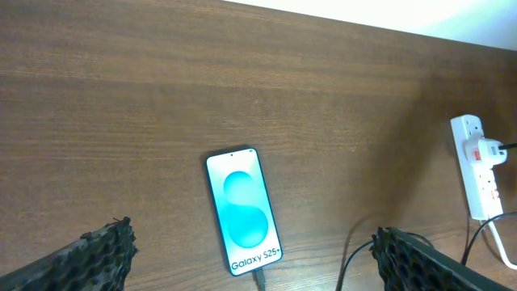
Q: In the camera image, which way does the gripper travel when it goes straight from the phone over to the socket: left or right?
A: right
Q: Viewing this image upside down (turned, not mirrored), which side of the phone is the socket on, right or left?
A: left
